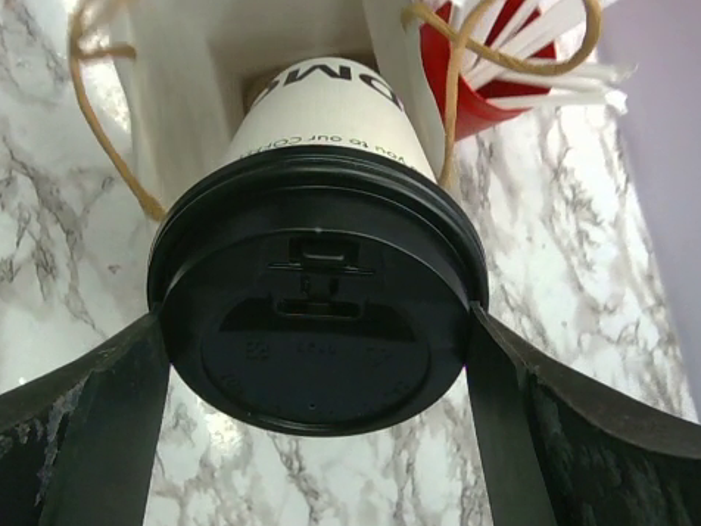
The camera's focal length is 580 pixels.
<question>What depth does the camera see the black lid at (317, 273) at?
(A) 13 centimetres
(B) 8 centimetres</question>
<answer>(A)</answer>
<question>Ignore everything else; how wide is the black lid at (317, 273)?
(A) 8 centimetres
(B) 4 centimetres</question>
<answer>(A)</answer>
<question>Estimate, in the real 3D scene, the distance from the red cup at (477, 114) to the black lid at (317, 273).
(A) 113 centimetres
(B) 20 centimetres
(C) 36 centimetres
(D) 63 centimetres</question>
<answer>(C)</answer>
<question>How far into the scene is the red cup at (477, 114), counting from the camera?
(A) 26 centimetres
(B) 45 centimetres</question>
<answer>(B)</answer>
